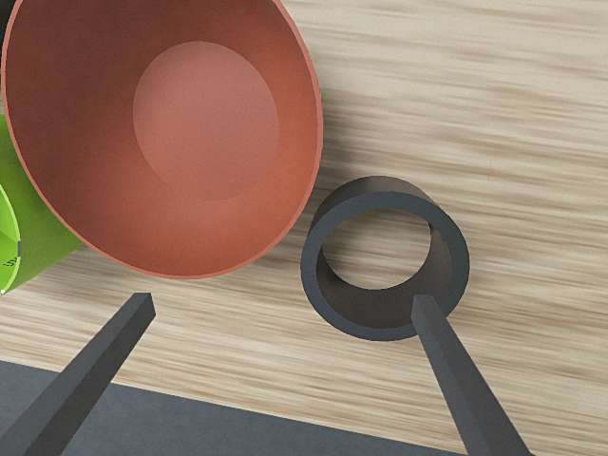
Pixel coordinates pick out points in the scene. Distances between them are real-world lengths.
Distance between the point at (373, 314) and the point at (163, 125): 7 in
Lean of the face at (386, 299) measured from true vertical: 0°
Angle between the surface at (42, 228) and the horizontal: 88°
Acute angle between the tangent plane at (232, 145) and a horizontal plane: 0°
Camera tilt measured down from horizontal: 70°
